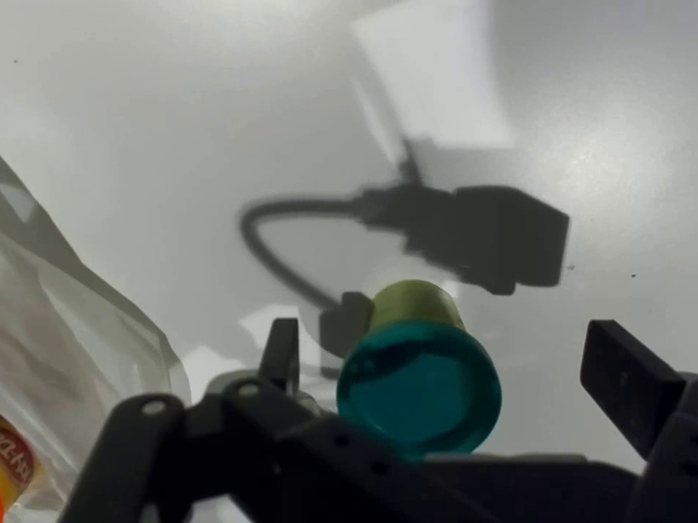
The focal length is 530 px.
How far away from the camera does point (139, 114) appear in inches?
7.82

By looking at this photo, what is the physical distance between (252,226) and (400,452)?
10.1 centimetres

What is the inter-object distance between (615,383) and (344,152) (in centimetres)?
11.7

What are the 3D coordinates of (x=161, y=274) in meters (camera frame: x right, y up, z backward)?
(-0.078, -0.006, -0.222)

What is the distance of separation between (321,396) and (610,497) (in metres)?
0.16

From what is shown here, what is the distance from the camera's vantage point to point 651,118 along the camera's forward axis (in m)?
0.18

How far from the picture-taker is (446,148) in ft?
0.64

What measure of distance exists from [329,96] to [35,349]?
0.14 m

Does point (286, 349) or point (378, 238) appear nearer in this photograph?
point (286, 349)

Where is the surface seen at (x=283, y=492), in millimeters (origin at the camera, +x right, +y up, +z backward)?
(-12, -42, -97)

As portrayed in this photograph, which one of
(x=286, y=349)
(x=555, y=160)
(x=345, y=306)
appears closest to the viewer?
(x=286, y=349)

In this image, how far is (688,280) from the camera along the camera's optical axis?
20.4 cm

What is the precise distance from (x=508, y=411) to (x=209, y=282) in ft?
0.46

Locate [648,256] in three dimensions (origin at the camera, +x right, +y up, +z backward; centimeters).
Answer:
(11.2, 0.2, -20.2)

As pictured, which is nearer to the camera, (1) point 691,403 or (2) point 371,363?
(1) point 691,403

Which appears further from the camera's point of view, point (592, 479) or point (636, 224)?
point (636, 224)

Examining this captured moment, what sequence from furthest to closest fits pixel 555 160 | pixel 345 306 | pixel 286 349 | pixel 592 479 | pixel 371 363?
pixel 345 306
pixel 555 160
pixel 371 363
pixel 286 349
pixel 592 479

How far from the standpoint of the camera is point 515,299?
21.3 centimetres

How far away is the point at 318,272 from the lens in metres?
0.22

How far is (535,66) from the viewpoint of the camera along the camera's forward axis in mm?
182

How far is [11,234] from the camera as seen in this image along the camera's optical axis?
0.20 metres

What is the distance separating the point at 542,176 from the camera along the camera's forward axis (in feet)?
0.64

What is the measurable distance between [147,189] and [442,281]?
0.400 ft
